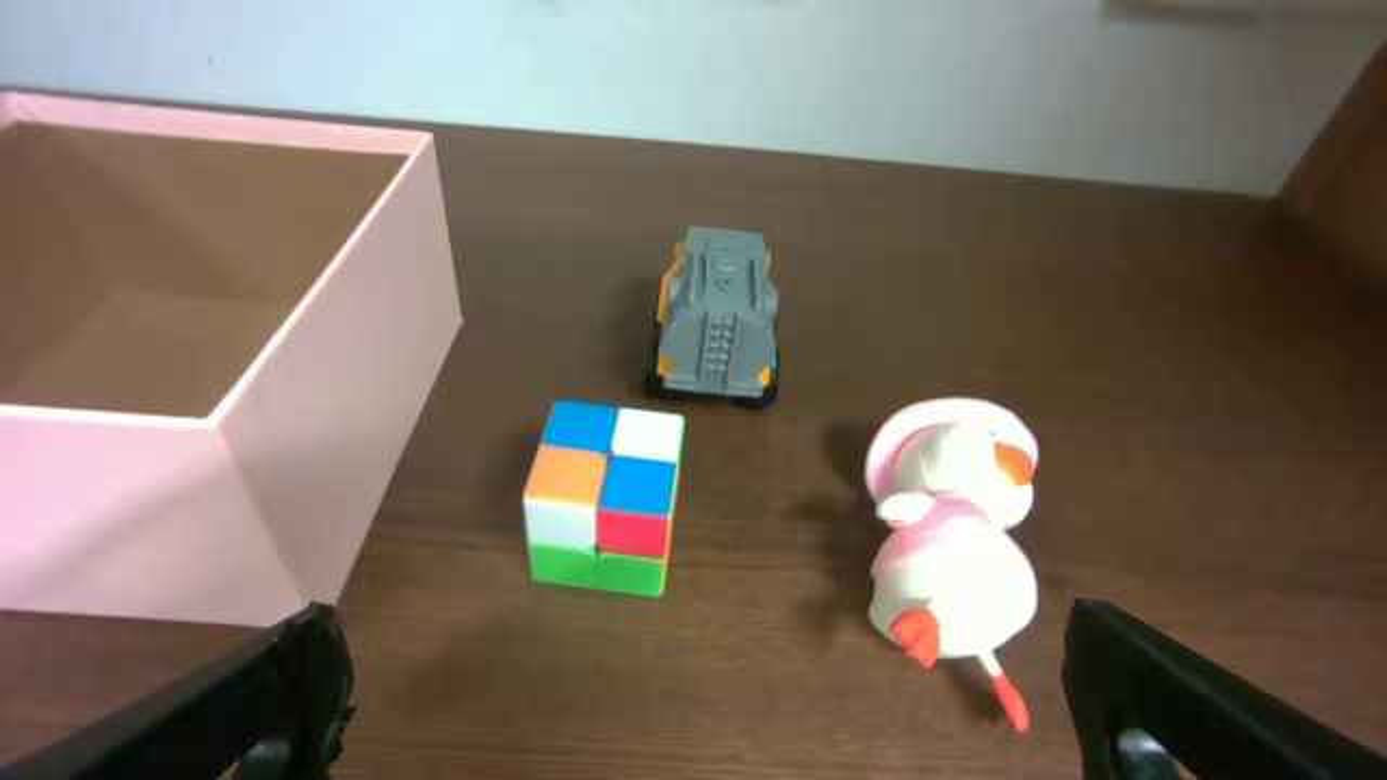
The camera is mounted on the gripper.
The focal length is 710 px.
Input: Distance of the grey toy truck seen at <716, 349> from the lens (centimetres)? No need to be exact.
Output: 30 cm
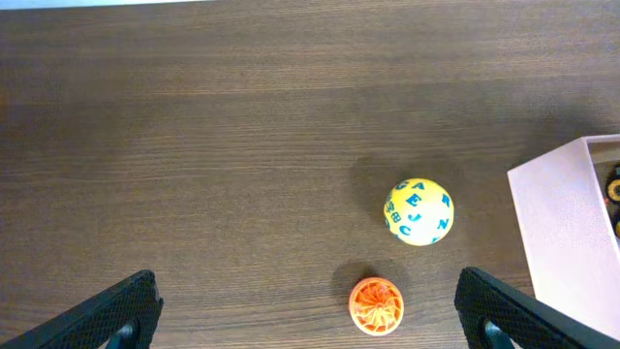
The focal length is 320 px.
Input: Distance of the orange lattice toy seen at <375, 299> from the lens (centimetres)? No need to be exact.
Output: 30 cm
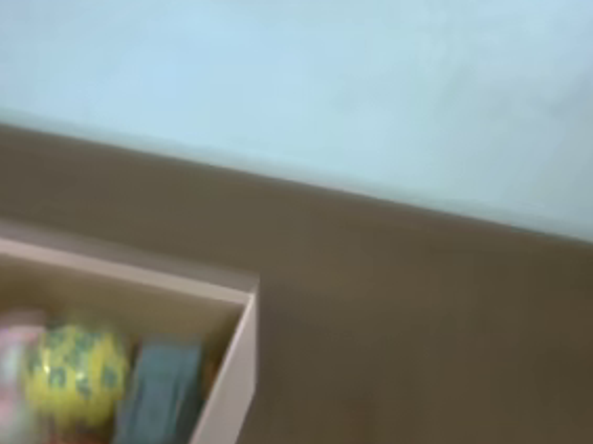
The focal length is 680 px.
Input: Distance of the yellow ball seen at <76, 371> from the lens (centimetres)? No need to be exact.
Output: 41 cm
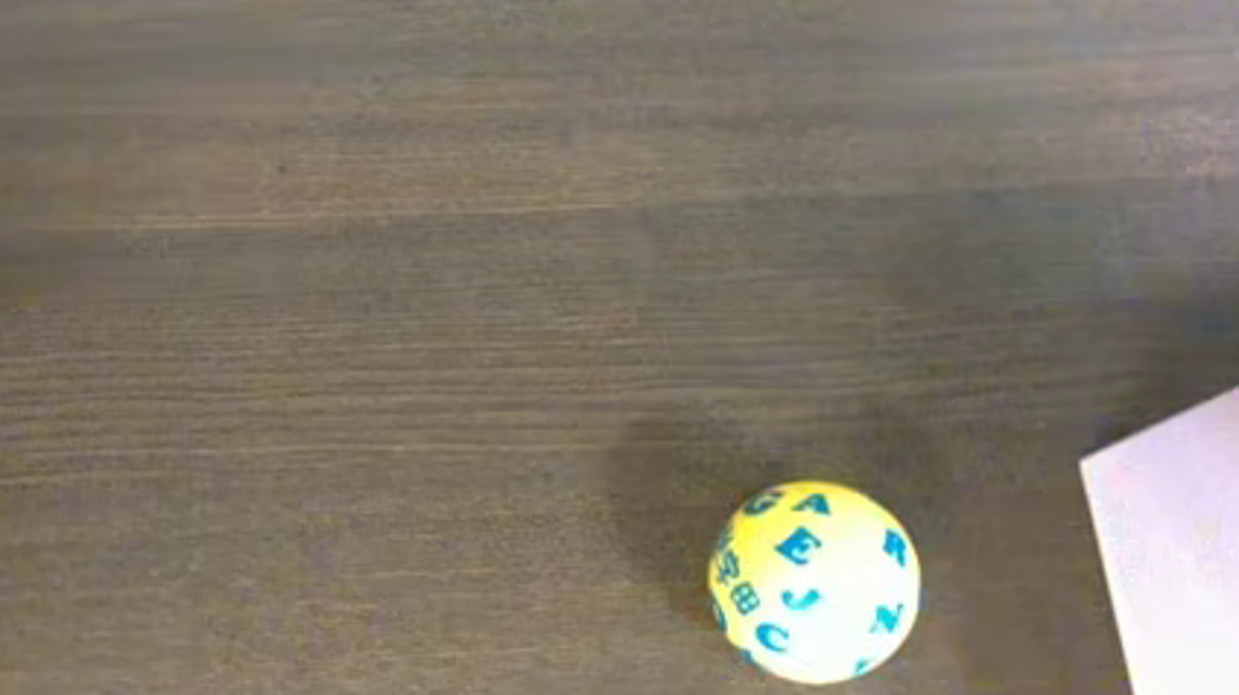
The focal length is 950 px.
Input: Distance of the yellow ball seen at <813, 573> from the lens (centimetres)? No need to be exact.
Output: 29 cm
